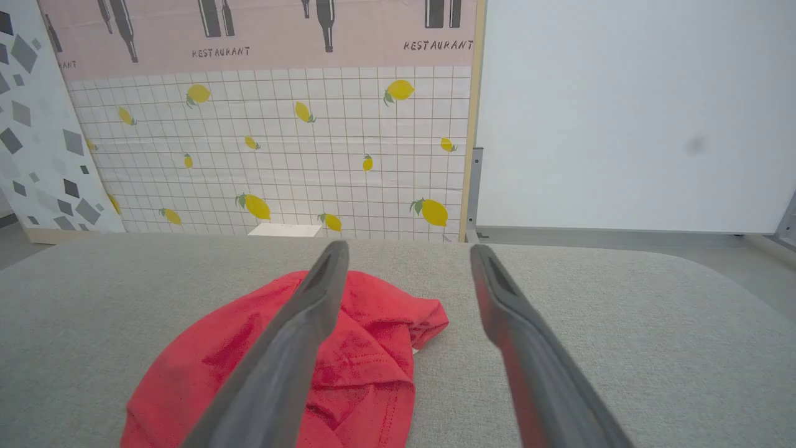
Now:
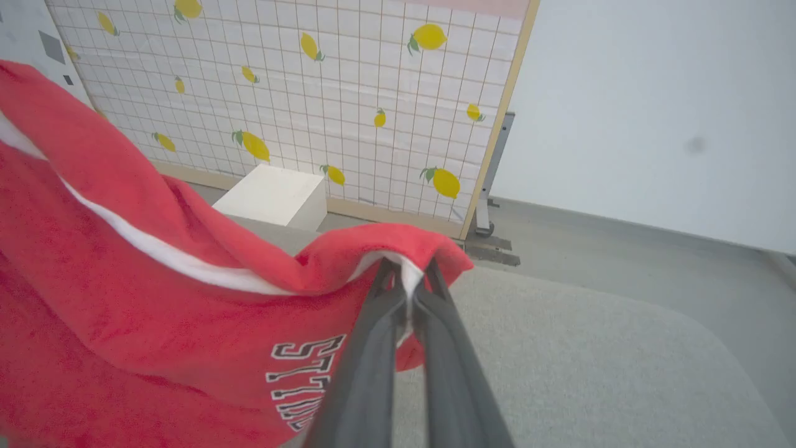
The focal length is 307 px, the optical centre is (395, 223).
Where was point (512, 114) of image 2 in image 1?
[481, 148]
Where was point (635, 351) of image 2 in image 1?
[624, 270]
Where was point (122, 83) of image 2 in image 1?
[135, 166]
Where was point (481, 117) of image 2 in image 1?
[454, 147]
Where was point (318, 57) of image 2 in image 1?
[310, 119]
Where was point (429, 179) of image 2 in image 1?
[418, 211]
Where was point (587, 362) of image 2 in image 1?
[583, 279]
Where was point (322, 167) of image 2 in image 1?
[319, 216]
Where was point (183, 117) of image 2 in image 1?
[190, 190]
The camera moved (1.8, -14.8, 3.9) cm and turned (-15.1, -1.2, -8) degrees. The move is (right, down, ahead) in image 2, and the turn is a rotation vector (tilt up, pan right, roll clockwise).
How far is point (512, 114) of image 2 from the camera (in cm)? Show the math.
Same point in image 1: (481, 148)
Lens distortion: small
Without the rotation = (481, 148) rotated by (15.1, 1.2, 8) degrees = (514, 69)
Parallax in y = 69 − 114 = -45 px
Pixels from centre = 69 − 223 = -154 px
Depth = (focal length × move down − pixels from centre × move ahead) / parallax = (307 × (-14.8) − (-154) × 3.9) / (-45) = (-4543.6 − (-600.6)) / (-45) = -3943 / (-45) = 87.6 cm
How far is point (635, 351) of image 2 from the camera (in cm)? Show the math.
Same point in image 1: (624, 270)
Lens distortion: small
Without the rotation = (624, 270) rotated by (15.1, 1.2, 8) degrees = (627, 221)
Parallax in y = 221 − 351 = -130 px
Pixels from centre = 221 − 223 = -2 px
Depth = (focal length × move down − pixels from centre × move ahead) / parallax = (307 × (-14.8) − (-2) × 3.9) / (-130) = (-4543.6 − (-7.8)) / (-130) = -4535.8 / (-130) = 34.9 cm
